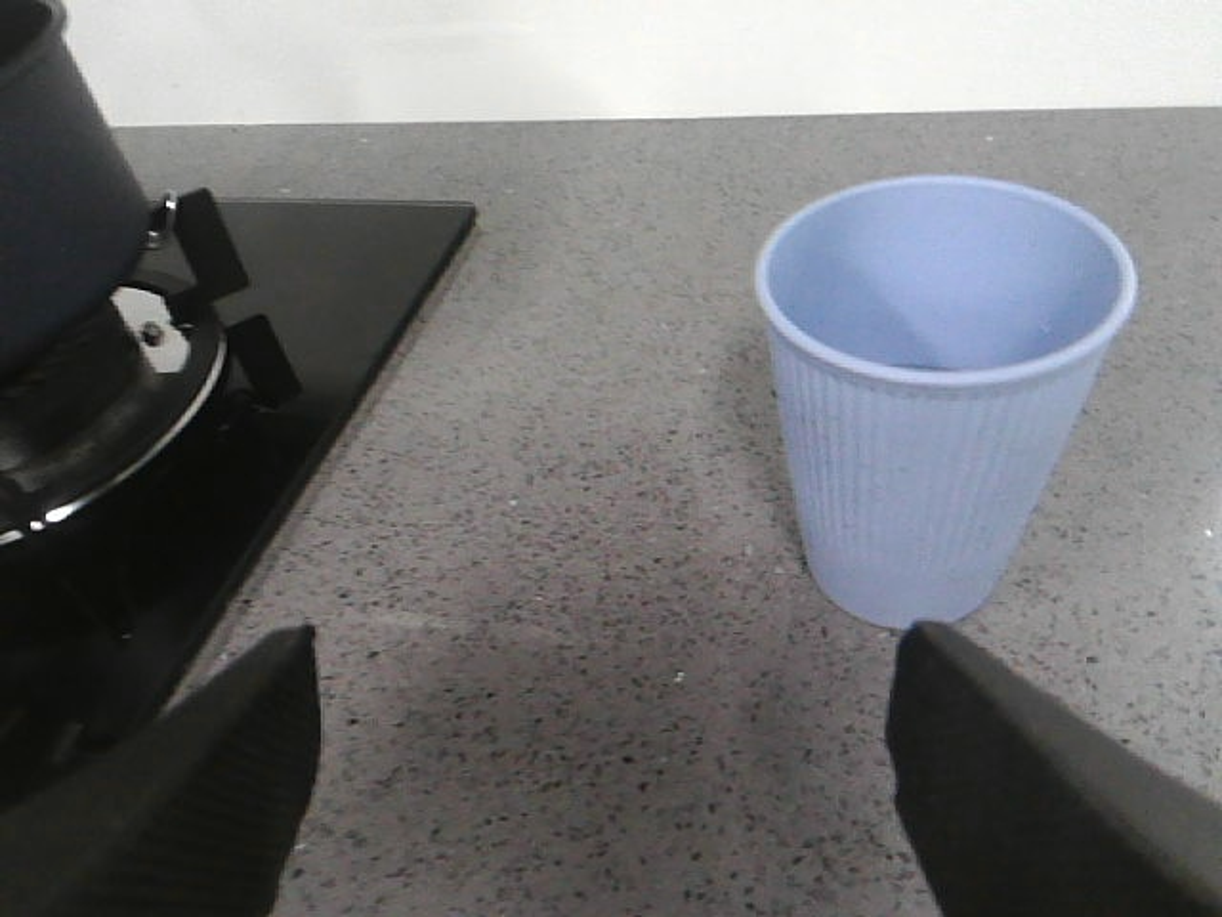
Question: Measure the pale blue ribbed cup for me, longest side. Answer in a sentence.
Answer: It comes to about 4.5 inches.

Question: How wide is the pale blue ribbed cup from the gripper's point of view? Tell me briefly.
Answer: About 3.0 inches across.

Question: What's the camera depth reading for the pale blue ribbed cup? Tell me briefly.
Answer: Roughly 10.3 inches from the viewpoint.

